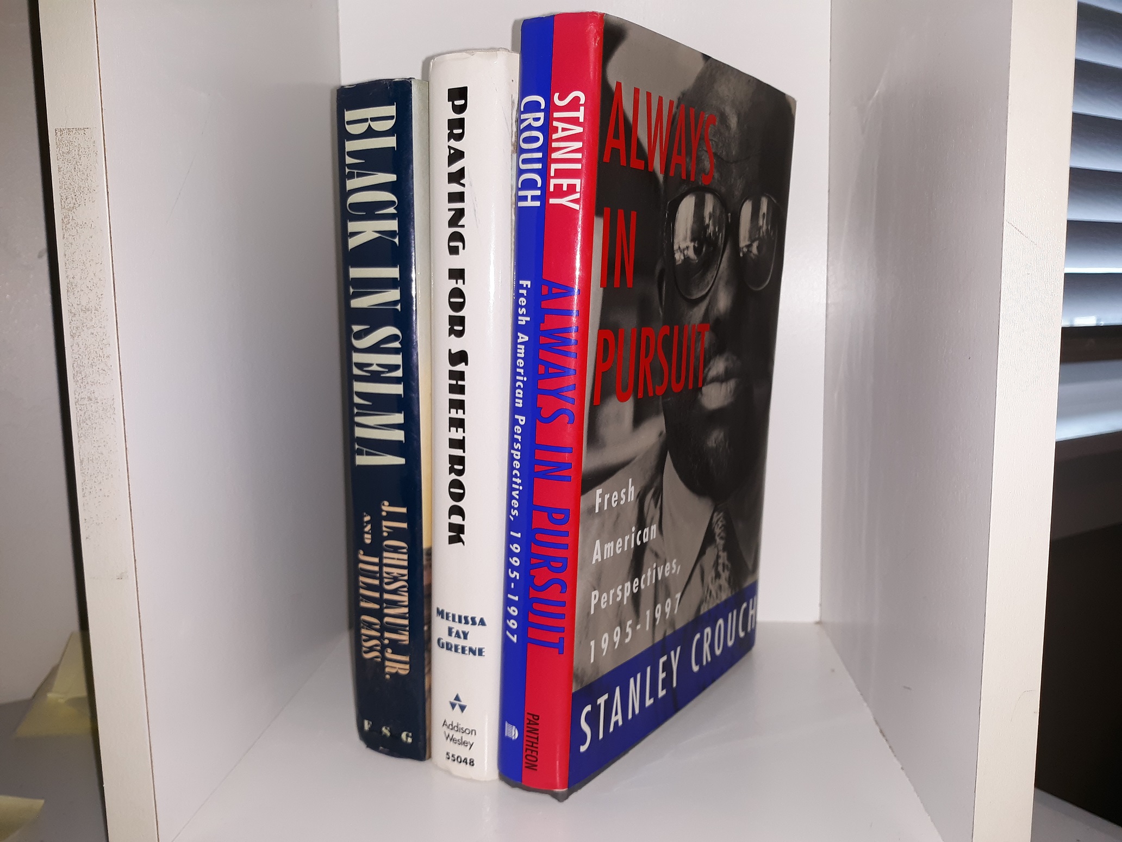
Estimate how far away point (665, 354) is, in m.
0.327
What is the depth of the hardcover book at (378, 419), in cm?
37.8
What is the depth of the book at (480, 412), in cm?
36.0
